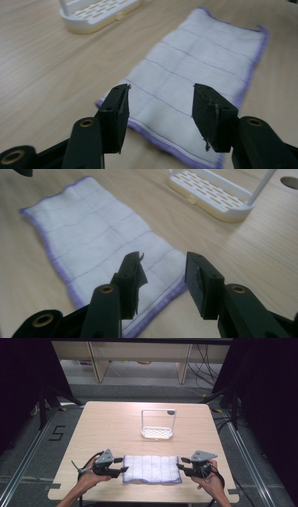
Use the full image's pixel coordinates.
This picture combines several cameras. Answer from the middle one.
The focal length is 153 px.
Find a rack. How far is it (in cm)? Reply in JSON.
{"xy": [214, 196], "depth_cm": 26.2}
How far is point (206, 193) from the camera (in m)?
0.266
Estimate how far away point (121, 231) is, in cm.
23.0
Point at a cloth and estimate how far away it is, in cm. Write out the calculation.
Position in the image: (98, 246)
Edge pixels: (67, 292), (134, 212)
Apparent size = √((134 − 67)² + (292 − 212)²) = 104 px
Real size ≈ 15.3 cm
Depth = focal length × real size / apparent size = 153 × 15.3 / 104 = 22.5 cm
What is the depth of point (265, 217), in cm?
25.1
